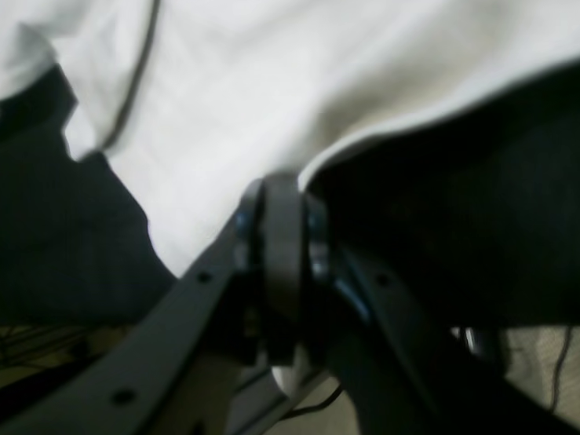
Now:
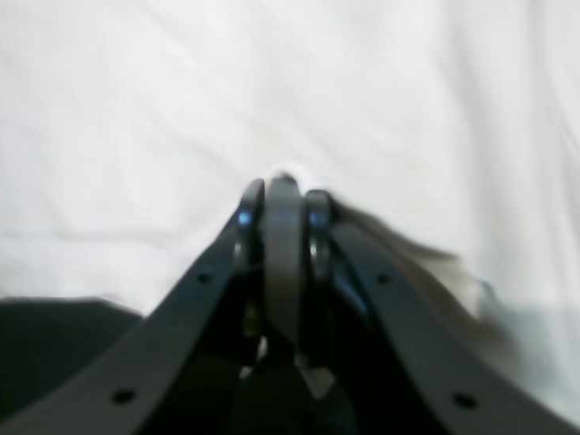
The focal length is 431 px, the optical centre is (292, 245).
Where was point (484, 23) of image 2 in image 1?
out of view
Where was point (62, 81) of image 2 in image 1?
out of view
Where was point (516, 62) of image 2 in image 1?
out of view
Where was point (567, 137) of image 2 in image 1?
out of view
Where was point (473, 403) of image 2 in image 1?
on the gripper
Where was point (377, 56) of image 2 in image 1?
out of view
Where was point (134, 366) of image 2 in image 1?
on the gripper
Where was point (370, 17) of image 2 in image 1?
out of view
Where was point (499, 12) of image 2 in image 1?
out of view
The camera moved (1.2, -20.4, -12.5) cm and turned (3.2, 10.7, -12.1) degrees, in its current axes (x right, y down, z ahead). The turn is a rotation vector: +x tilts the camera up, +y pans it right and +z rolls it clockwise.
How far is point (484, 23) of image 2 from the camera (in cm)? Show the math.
Same point in image 1: out of view, so can't triangulate
Depth ~ 17.9 cm
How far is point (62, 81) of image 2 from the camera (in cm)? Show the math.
Same point in image 1: out of view, so can't triangulate
Depth ~ 29.3 cm
